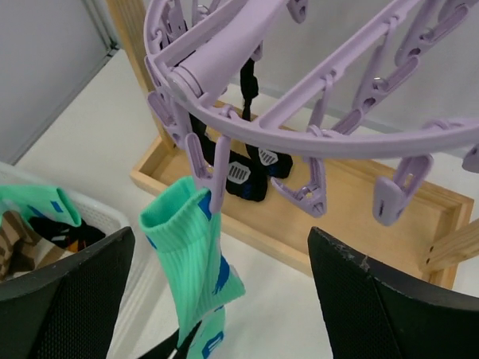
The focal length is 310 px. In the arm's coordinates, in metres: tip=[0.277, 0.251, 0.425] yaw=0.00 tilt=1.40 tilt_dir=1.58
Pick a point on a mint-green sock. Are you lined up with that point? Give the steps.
Mint-green sock: at (178, 224)
Spot straight below the gripper: (239, 329)
Gap right in the image ≈ -0.036 m
Gap up in the image ≈ 0.036 m
Image right, in the arm's axes = (cos(yaw), sin(yaw)) = (cos(0.00), sin(0.00)) = (1.000, 0.000)
Image up, in the arm's axes = (-sin(yaw), cos(yaw)) = (0.000, 1.000)
Move = gap right × image right + gap up × image up = -0.036 × (1.000, 0.000) + 0.036 × (0.000, 1.000) = (-0.036, 0.036) m
New position = tip + move = (0.277, 0.251) + (-0.036, 0.036) = (0.241, 0.287) m
Length of the move = √((-0.036)² + 0.036²) = 0.051 m
Lined up (within 0.02 m)? 0.051 ≥ 0.02, so no
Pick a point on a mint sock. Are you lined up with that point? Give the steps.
Mint sock: at (208, 337)
Spot straight below the gripper: (239, 329)
Gap right in the image ≈ -0.035 m
Gap up in the image ≈ -0.022 m
Image right, in the arm's axes = (cos(yaw), sin(yaw)) = (cos(0.00), sin(0.00)) = (1.000, 0.000)
Image up, in the arm's axes = (-sin(yaw), cos(yaw)) = (0.000, 1.000)
Move = gap right × image right + gap up × image up = -0.035 × (1.000, 0.000) + (-0.022) × (0.000, 1.000) = (-0.035, -0.022) m
New position = tip + move = (0.277, 0.251) + (-0.035, -0.022) = (0.242, 0.229) m
Length of the move = √((-0.035)² + (-0.022)²) = 0.041 m
Lined up (within 0.02 m)? 0.041 ≥ 0.02, so no
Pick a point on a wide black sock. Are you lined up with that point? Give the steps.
Wide black sock: at (246, 183)
Spot straight below the gripper: (239, 329)
Gap right in the image ≈ 0.019 m
Gap up in the image ≈ 0.244 m
Image right, in the arm's axes = (cos(yaw), sin(yaw)) = (cos(0.00), sin(0.00)) = (1.000, 0.000)
Image up, in the arm's axes = (-sin(yaw), cos(yaw)) = (0.000, 1.000)
Move = gap right × image right + gap up × image up = 0.019 × (1.000, 0.000) + 0.244 × (0.000, 1.000) = (0.019, 0.244) m
New position = tip + move = (0.277, 0.251) + (0.019, 0.244) = (0.296, 0.495) m
Length of the move = √(0.019² + 0.244²) = 0.245 m
Lined up (within 0.02 m)? 0.245 ≥ 0.02, so no
